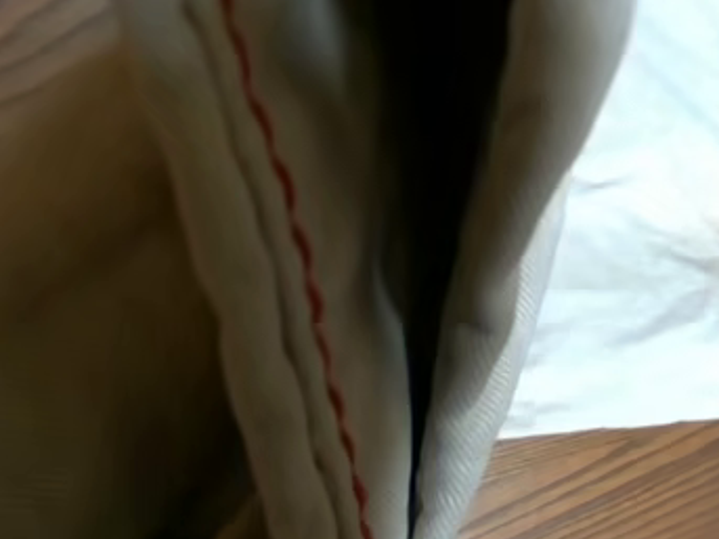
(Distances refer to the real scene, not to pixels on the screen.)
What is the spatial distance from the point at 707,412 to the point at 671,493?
53mm

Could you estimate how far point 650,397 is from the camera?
0.378m

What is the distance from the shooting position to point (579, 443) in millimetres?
374

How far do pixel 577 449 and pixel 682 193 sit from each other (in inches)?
5.89

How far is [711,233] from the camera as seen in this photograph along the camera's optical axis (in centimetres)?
36.5

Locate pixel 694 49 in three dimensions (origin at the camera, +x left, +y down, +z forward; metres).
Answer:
(-0.169, -0.110, 0.342)

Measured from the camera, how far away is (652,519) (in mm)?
395

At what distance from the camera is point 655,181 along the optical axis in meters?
0.352

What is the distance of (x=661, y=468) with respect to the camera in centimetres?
38.9

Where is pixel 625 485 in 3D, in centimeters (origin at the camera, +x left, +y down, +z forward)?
(-15.5, 12.6, 38.6)

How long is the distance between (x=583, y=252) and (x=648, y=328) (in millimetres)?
61

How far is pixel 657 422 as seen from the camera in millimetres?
382

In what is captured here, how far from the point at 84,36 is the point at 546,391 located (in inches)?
10.96

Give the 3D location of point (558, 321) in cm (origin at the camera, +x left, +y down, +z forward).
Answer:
(-10.5, 2.8, 35.5)

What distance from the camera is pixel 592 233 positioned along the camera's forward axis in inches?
13.78

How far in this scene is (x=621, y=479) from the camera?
1.260 ft
